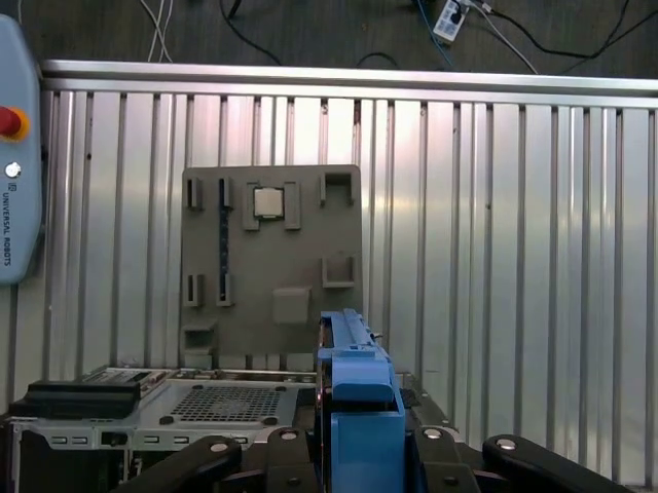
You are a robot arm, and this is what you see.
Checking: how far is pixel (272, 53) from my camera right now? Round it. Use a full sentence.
The camera is separated from pixel (272, 53) by 1.34 m.
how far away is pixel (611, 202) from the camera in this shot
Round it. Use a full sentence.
The estimated depth of pixel (611, 202) from the camera is 0.49 m.
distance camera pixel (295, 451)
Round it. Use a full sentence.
Pixel (295, 451) sits 0.10 m from the camera.
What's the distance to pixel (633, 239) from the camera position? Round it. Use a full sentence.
The camera sees pixel (633, 239) at a depth of 0.49 m.
